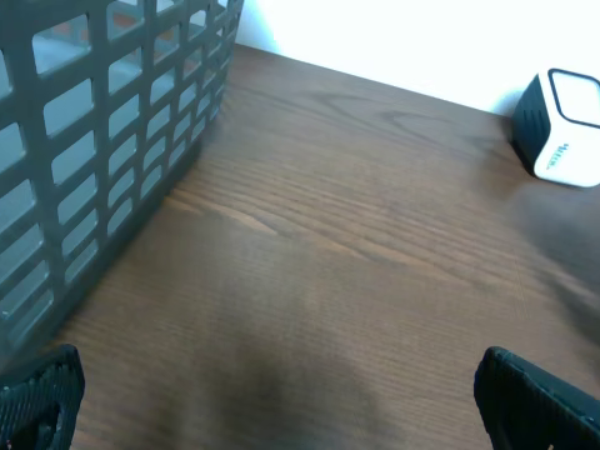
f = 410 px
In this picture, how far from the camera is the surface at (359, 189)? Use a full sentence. The distance from the camera to the surface at (359, 189) is 37.7 centimetres.
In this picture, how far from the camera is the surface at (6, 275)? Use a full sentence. The distance from the camera to the surface at (6, 275) is 14.4 centimetres.
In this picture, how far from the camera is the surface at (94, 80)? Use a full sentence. The distance from the camera to the surface at (94, 80) is 14.5 centimetres.
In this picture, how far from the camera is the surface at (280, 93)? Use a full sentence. The distance from the camera to the surface at (280, 93) is 47.9 centimetres.
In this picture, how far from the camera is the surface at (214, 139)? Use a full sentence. The distance from the camera to the surface at (214, 139) is 38.3 centimetres.
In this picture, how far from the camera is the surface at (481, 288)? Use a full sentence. The distance from the camera to the surface at (481, 288) is 32.2 centimetres.
